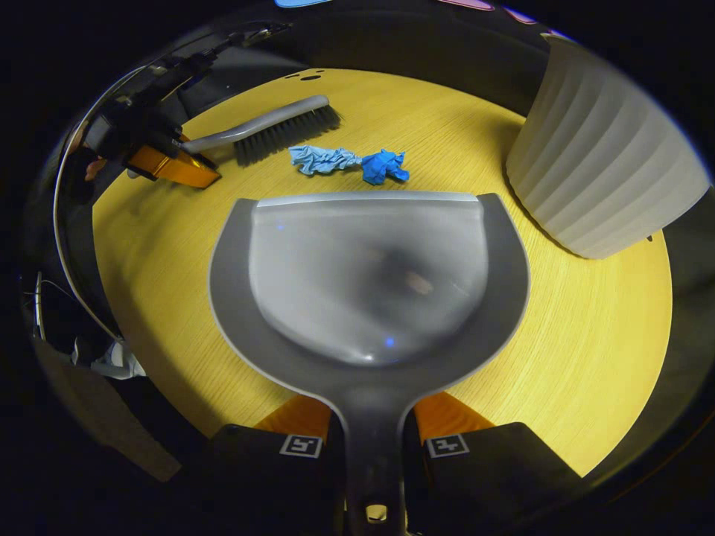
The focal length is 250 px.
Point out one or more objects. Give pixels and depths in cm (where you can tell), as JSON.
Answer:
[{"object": "grey plastic dustpan", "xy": [369, 283], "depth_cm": 16.6}, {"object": "white ribbed garbage bin", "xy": [599, 179]}]

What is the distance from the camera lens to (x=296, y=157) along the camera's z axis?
0.691 ft

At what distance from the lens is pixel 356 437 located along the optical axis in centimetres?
8.0

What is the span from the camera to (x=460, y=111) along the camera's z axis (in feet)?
0.909

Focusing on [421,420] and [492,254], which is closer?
[421,420]

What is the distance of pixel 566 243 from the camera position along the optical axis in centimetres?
17.0

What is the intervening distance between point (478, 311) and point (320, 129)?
28.5cm

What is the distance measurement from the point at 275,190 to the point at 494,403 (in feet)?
1.013

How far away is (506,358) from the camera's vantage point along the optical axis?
157 millimetres

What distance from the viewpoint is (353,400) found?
0.337 ft

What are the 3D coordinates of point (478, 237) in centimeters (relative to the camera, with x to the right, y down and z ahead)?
(9.3, -2.7, 16.6)

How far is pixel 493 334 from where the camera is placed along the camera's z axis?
12.0cm

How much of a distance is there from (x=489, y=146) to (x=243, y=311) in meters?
0.346

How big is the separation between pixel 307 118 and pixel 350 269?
0.742 ft

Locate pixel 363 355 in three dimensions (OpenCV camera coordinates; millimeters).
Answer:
(3, 66, 149)

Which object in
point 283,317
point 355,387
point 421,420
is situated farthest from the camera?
point 283,317

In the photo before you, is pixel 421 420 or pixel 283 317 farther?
pixel 283 317

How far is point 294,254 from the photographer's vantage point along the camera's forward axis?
0.174m
